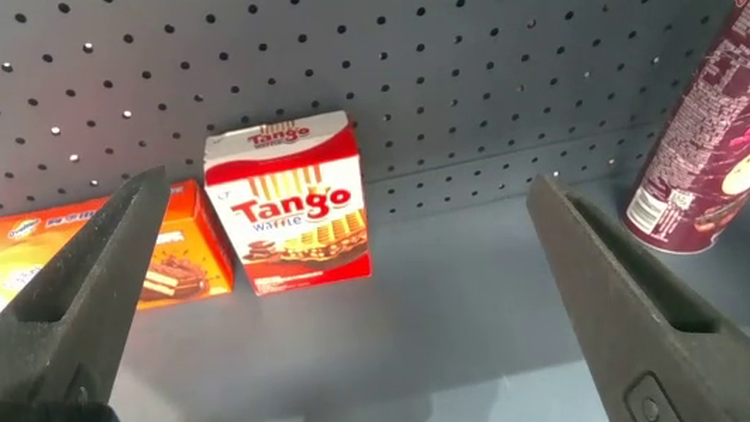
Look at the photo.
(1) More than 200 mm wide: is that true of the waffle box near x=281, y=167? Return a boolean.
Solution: false
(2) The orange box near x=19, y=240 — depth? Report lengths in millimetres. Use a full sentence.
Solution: Relative to the camera, the orange box near x=19, y=240 sits at a depth of 330 mm.
